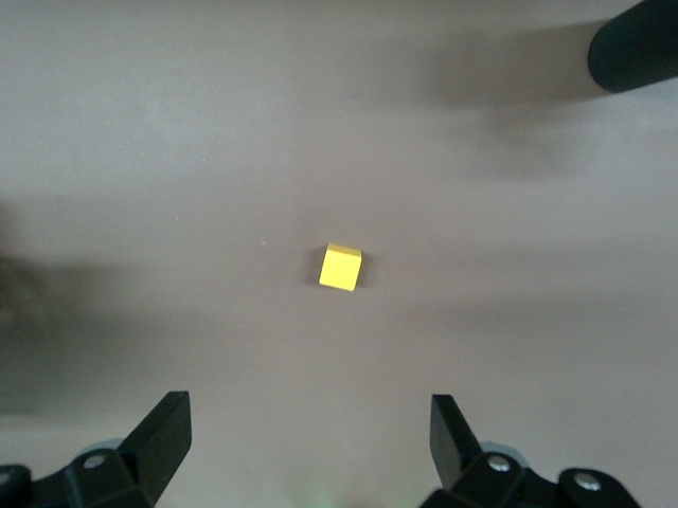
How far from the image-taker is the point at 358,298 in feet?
2.059

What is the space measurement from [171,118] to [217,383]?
41.4 cm

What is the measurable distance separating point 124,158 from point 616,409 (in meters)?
0.855

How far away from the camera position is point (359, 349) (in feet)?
2.118

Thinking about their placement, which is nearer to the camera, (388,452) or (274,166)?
(274,166)

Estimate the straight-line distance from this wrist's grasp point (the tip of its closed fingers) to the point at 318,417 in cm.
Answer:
55.0

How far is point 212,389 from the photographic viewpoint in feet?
2.187

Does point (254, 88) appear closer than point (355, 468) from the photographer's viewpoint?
Yes

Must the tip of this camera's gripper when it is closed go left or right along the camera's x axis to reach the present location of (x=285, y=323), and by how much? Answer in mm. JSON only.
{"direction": "left", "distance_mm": 76}

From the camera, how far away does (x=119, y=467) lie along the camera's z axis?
109 millimetres

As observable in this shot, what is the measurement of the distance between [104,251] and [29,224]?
118 mm

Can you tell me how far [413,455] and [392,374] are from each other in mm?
155

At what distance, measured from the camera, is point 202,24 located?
1.801ft

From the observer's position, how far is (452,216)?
1.958 ft

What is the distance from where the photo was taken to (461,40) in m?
0.546

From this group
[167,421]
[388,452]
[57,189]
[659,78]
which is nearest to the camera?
[167,421]

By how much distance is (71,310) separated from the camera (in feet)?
2.106

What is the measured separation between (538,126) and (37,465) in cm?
97.7

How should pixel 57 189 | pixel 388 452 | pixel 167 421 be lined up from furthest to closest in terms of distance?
pixel 388 452 → pixel 57 189 → pixel 167 421

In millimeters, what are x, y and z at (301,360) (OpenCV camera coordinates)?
(-64, 167, 652)

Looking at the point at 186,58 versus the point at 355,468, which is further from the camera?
the point at 355,468

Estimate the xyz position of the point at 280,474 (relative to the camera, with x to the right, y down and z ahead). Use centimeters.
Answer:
(-10.5, 37.6, 69.8)

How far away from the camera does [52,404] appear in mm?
678

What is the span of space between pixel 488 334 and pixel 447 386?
0.107 meters

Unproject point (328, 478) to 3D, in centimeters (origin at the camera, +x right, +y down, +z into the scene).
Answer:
(-2.2, 38.3, 69.7)

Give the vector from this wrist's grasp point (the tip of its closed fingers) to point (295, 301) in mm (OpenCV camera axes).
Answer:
(-61, 10, 467)

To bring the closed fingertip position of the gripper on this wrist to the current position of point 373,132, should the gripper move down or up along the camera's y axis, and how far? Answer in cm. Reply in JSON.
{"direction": "up", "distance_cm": 23.2}
